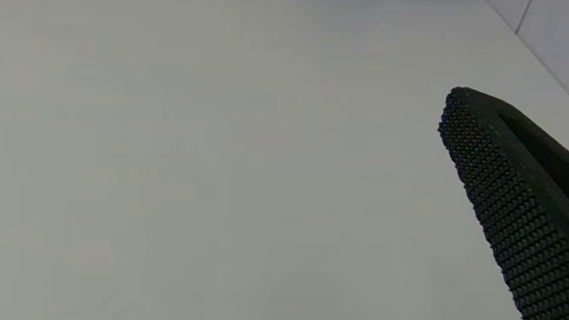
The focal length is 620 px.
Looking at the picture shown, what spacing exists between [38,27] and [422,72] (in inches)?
10.38

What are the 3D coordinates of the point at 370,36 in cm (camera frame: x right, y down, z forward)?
(5.9, -8.8, 45.9)

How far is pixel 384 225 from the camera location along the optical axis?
0.313m

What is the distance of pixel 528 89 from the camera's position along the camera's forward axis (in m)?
0.431

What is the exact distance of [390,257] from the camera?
29.7cm

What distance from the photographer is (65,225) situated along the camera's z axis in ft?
0.912

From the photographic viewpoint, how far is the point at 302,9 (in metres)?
0.482

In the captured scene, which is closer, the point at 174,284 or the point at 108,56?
the point at 174,284

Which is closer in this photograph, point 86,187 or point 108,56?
point 86,187

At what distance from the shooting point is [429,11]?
50.4cm

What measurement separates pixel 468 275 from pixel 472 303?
0.016m

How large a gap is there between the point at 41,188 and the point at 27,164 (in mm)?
21

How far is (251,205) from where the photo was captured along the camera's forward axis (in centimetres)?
30.8

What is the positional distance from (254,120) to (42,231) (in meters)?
0.141

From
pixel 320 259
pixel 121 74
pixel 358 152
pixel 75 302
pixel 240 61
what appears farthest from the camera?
pixel 240 61

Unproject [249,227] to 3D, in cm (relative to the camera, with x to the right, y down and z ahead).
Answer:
(-1.7, 3.2, 29.7)

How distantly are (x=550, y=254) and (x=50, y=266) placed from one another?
216 mm

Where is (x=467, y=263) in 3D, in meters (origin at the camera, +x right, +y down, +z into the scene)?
(0.080, 0.047, 0.303)

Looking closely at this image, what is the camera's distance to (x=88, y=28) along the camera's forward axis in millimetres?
419

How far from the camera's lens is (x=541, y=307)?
0.101 m

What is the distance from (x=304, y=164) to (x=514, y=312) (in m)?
0.118

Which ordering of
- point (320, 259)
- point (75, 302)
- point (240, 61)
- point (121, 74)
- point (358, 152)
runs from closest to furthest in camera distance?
point (75, 302) → point (320, 259) → point (358, 152) → point (121, 74) → point (240, 61)

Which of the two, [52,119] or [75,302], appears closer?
[75,302]
